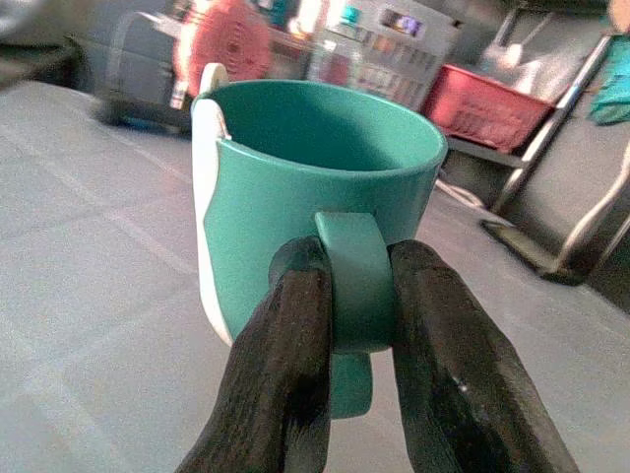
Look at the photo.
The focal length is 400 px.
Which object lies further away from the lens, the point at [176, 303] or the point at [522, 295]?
point at [522, 295]
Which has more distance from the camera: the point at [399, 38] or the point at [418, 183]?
point at [399, 38]
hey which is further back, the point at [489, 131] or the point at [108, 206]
point at [489, 131]
